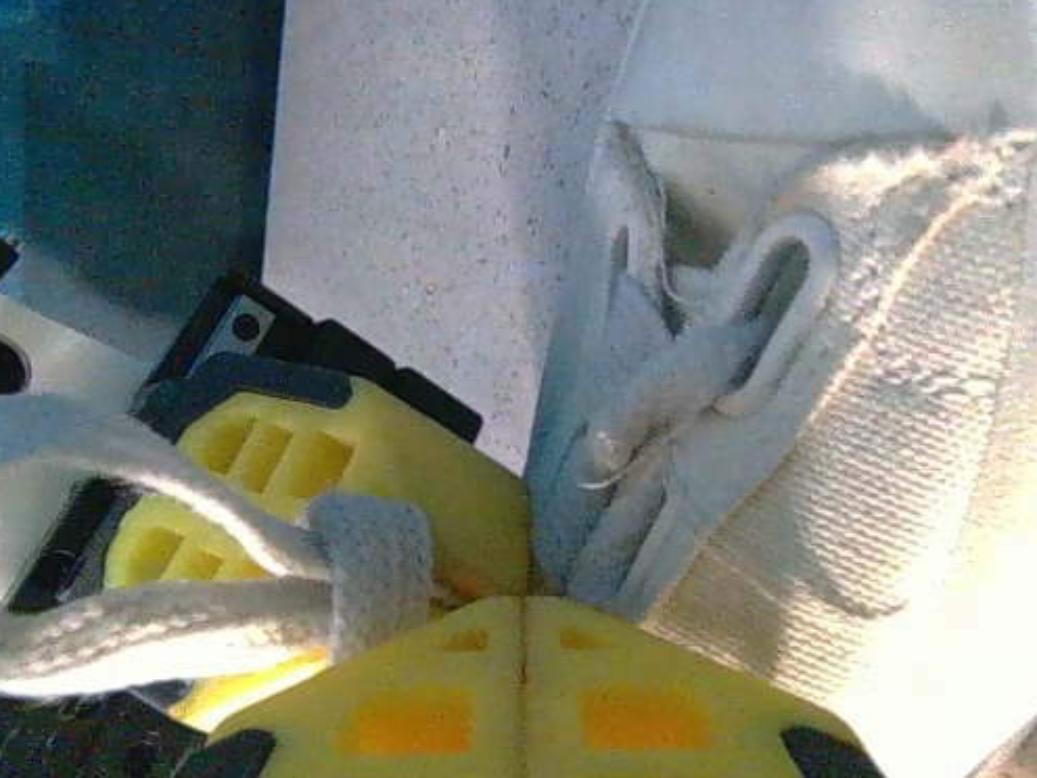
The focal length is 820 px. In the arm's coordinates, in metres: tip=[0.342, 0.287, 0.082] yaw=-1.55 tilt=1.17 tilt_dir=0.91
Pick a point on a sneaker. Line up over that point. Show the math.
Sneaker: pixel (887, 245)
Where the gripper would land: (525, 640)
Error right in the picture ≈ 0.035 m
Error up in the picture ≈ 0.040 m
Picture right, in the arm's axes = (cos(yaw), sin(yaw)) = (cos(-1.55), sin(-1.55)) = (0.021, -1.000)
Picture up, in the arm's axes = (-sin(yaw), cos(yaw)) = (1.000, 0.021)
Move = error right × picture right + error up × picture up = 0.035 × (0.021, -1.000) + 0.040 × (1.000, 0.021) = (0.041, -0.034) m
New position = tip + move = (0.342, 0.287) + (0.041, -0.034) = (0.383, 0.253) m
Length of the move = √(0.041² + (-0.034)²) = 0.053 m
Already lined up (within 0.02 m)? 0.053 ≥ 0.02, so no
